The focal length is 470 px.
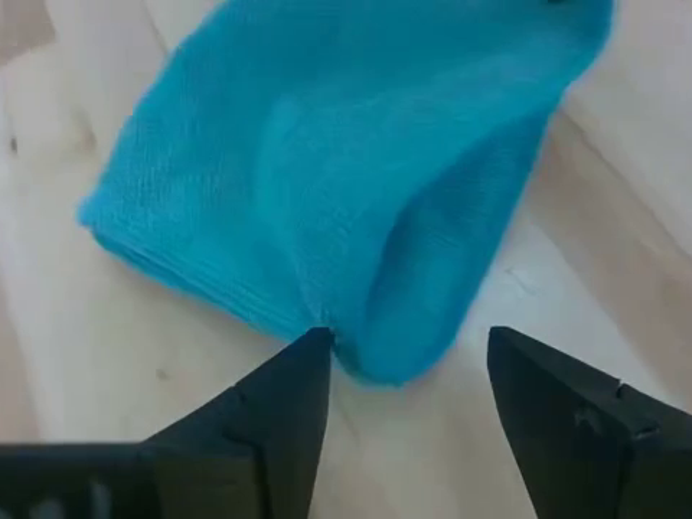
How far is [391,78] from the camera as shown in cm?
17.7

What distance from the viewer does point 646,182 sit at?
157mm

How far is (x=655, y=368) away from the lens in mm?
137

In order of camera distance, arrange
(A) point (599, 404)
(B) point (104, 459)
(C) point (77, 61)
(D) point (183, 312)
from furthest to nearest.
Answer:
1. (C) point (77, 61)
2. (D) point (183, 312)
3. (A) point (599, 404)
4. (B) point (104, 459)

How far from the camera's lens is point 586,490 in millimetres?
67

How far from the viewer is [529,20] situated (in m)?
0.180

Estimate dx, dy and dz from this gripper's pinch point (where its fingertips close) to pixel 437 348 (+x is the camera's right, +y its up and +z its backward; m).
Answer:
(0.014, -0.009, -0.036)

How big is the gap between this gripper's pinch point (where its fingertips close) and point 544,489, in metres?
0.041

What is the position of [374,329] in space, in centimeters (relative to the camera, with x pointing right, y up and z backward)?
(0.9, -2.1, -14.3)

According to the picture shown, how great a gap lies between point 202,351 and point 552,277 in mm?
120

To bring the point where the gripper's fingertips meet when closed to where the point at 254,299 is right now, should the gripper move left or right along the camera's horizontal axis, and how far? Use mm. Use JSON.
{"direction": "left", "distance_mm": 44}

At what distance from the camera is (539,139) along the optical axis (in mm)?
165

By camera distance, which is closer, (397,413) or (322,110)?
(397,413)

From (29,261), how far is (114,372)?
6.1cm

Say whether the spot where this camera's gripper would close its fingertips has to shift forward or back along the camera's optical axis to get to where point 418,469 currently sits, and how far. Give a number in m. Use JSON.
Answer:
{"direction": "forward", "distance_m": 0.028}

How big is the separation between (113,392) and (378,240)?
0.341 ft

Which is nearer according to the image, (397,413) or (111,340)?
(397,413)

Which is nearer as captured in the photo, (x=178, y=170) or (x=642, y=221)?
(x=642, y=221)

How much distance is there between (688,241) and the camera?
5.83 inches

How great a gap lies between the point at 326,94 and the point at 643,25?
13.0cm

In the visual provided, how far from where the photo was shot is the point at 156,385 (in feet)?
0.519

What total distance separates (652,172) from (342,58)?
4.77 inches

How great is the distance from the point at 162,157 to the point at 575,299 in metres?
0.153

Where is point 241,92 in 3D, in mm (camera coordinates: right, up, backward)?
(-40, 64, -181)

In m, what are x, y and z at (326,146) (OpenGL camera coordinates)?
(-0.006, 0.039, -0.160)

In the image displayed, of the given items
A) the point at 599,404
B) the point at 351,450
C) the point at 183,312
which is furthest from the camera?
the point at 183,312

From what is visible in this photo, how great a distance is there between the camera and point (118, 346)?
16.5 centimetres
